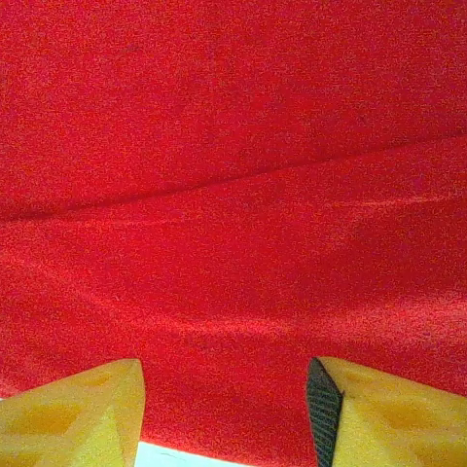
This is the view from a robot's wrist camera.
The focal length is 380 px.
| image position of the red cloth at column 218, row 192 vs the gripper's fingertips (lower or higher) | Higher |
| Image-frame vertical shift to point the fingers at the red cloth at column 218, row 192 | Up |
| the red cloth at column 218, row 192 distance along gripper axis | 6 centimeters |
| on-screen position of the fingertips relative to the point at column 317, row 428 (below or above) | Above |
